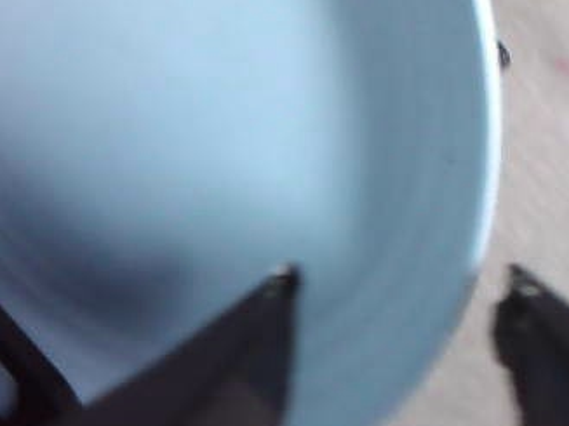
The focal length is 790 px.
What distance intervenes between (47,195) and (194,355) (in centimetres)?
10.2

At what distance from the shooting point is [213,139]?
17.6 cm

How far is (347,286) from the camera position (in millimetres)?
161

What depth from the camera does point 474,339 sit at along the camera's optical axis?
0.956ft

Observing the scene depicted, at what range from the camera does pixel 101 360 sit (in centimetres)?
19.1

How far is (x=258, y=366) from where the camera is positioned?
0.351 ft

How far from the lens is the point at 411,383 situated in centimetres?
14.2

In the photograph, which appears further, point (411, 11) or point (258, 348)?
point (411, 11)

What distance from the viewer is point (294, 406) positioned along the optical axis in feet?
0.519

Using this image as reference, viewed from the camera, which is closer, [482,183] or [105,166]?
[482,183]

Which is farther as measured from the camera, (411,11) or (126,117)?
(126,117)

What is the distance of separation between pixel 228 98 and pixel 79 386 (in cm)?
7.3

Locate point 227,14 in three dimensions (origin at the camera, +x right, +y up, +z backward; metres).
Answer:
(-0.012, 0.042, -0.168)

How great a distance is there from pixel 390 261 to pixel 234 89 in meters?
0.051

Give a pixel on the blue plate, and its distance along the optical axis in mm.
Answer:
(147,28), 175 mm

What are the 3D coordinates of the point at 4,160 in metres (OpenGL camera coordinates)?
(-0.064, 0.013, -0.195)

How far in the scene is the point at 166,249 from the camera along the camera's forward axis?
186mm

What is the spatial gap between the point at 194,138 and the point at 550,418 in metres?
0.102
